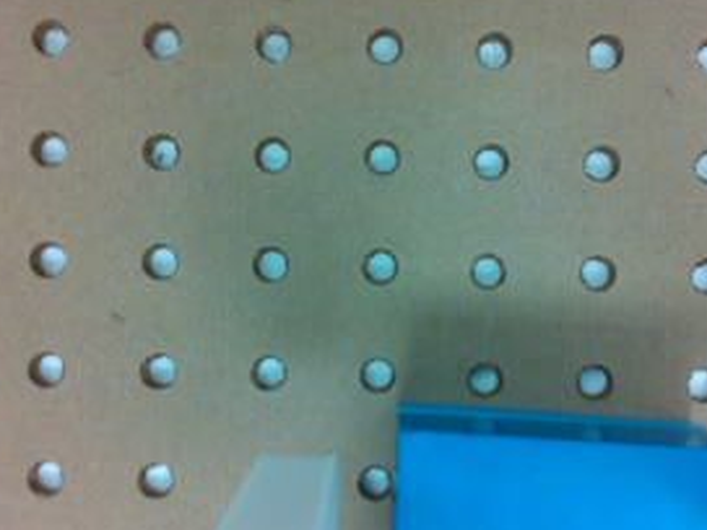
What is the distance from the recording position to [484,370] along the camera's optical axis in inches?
7.09

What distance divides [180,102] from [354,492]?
0.314 ft

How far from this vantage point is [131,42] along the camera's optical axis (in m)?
0.18

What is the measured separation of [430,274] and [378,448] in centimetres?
4.1

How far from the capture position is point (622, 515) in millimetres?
148

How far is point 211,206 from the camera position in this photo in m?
0.18

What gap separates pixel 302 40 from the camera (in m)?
0.18

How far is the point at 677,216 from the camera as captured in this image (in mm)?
179

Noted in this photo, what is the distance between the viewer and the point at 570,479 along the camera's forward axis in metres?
0.15

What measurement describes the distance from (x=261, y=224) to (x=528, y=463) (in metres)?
0.08

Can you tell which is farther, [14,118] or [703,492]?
[14,118]

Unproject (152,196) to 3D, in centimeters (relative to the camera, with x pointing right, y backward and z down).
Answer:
(-4.5, -18.0, -1.5)

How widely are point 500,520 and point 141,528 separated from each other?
0.08m

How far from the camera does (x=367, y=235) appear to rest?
180 mm

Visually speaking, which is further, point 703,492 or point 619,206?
point 619,206

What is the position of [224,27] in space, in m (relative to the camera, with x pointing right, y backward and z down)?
(-0.029, -0.180, -0.053)

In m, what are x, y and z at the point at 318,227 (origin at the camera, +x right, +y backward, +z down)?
(-0.008, -0.180, -0.009)

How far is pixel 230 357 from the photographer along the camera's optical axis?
0.18 metres

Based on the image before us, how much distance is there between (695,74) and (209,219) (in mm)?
114

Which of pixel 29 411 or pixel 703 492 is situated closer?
pixel 703 492
